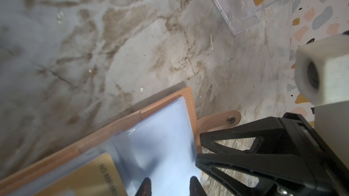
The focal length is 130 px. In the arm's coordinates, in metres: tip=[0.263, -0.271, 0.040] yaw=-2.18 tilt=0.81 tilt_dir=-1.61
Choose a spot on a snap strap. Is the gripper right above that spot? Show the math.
Snap strap: at (229, 119)
Where the gripper would land: (156, 174)
Offset right in the picture ≈ 0.090 m
Offset up in the picture ≈ 0.036 m
Picture right, in the arm's axes = (cos(yaw), sin(yaw)) = (cos(-2.18), sin(-2.18)) = (-0.572, -0.820)
Picture up, in the arm's axes = (-sin(yaw), cos(yaw)) = (0.820, -0.572)
Move = offset right · picture right + offset up · picture up = 0.090 · (-0.572, -0.820) + 0.036 · (0.820, -0.572) = (-0.022, -0.094) m
New position = tip + move = (0.263, -0.271) + (-0.022, -0.094) = (0.241, -0.365) m
Distance to move = √((-0.022)² + (-0.094)²) = 0.097 m
Lined up (within 0.02 m)? 0.097 ≥ 0.02, so no
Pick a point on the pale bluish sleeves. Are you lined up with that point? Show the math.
Pale bluish sleeves: at (164, 141)
Where the gripper would land: (156, 174)
Offset right in the picture ≈ 0.009 m
Offset up in the picture ≈ 0.023 m
Picture right, in the arm's axes = (cos(yaw), sin(yaw)) = (cos(-2.18), sin(-2.18)) = (-0.572, -0.820)
Picture up, in the arm's axes = (-sin(yaw), cos(yaw)) = (0.820, -0.572)
Move = offset right · picture right + offset up · picture up = 0.009 · (-0.572, -0.820) + 0.023 · (0.820, -0.572) = (0.014, -0.021) m
New position = tip + move = (0.263, -0.271) + (0.014, -0.021) = (0.277, -0.292) m
Distance to move = √(0.014² + (-0.021)²) = 0.025 m
Lined up (within 0.02 m)? 0.025 ≥ 0.02, so no
